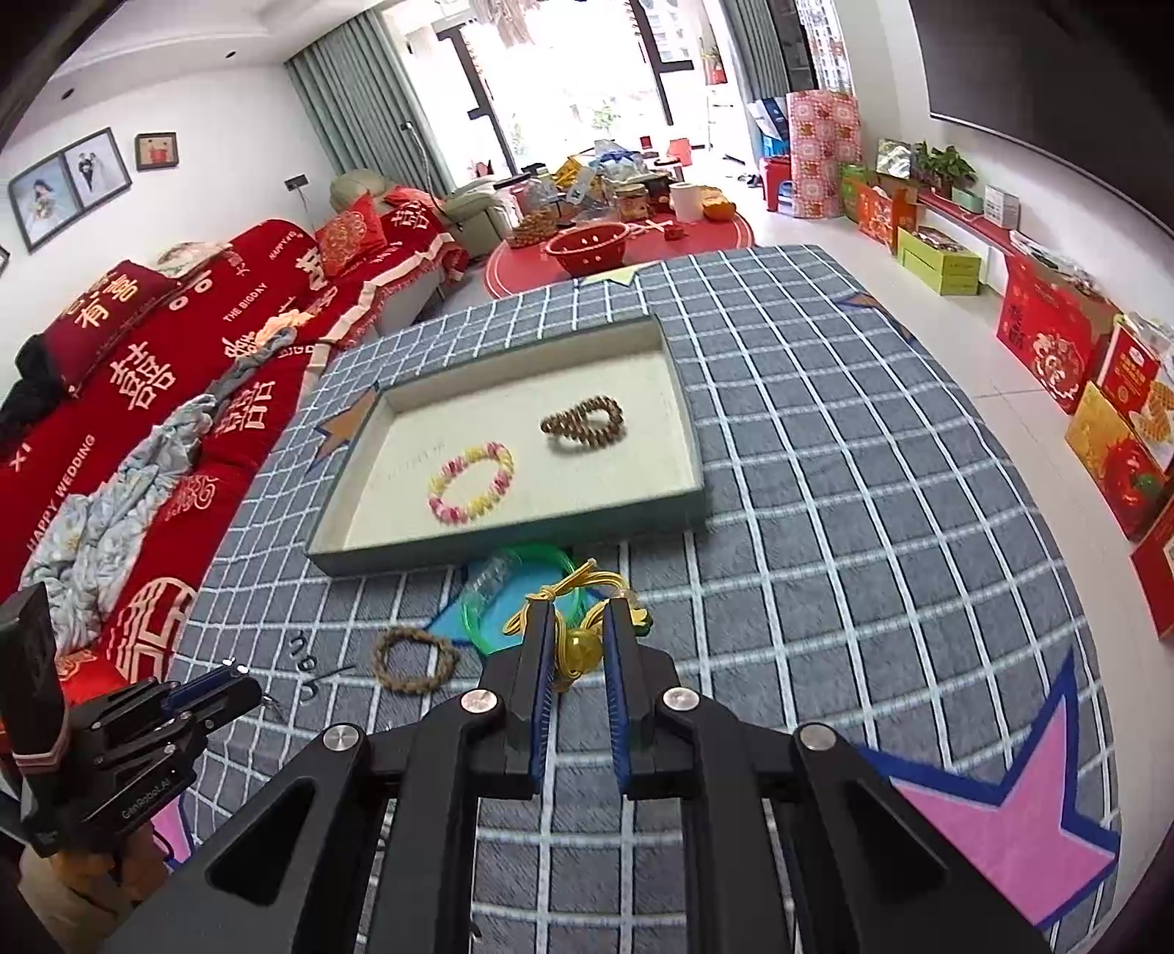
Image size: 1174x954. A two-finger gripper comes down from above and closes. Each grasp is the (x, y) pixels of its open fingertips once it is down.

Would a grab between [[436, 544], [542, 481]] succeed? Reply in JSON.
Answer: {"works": false, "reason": "slips"}

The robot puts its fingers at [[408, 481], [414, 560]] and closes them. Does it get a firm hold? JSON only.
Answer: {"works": false, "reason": "misses"}

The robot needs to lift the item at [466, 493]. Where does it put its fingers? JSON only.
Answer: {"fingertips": [[426, 520], [523, 454]]}

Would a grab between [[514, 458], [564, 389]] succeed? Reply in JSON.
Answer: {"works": false, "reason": "misses"}

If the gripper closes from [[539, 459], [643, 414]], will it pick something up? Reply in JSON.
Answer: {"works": true}

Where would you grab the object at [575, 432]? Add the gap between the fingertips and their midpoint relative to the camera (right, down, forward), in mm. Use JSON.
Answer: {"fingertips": [[550, 466], [604, 393]], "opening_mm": 84, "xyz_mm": [3, -57, 342]}

